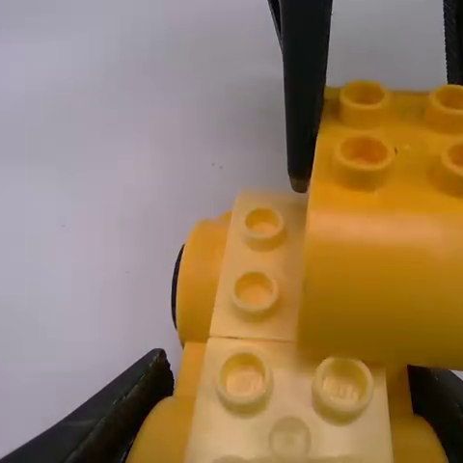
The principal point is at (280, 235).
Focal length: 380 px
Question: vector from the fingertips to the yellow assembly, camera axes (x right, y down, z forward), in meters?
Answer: (0.004, -0.025, -0.036)

